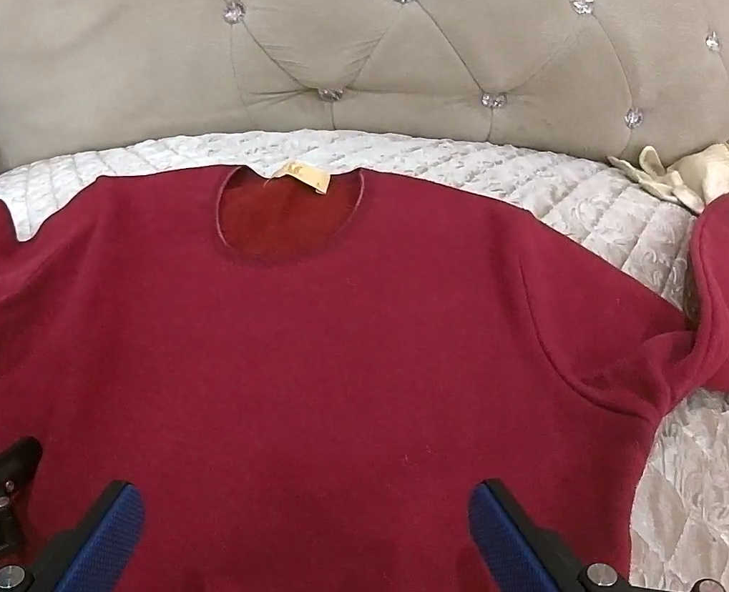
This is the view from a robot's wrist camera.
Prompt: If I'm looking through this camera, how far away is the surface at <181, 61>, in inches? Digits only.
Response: 14.8

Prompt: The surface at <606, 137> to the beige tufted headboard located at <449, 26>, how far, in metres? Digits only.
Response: 0.190

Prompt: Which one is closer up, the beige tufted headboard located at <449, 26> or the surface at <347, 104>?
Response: beige tufted headboard located at <449, 26>

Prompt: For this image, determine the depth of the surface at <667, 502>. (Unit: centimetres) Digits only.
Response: 14.5

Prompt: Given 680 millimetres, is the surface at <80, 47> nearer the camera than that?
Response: Yes.

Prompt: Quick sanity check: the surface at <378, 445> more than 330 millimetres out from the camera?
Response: No.

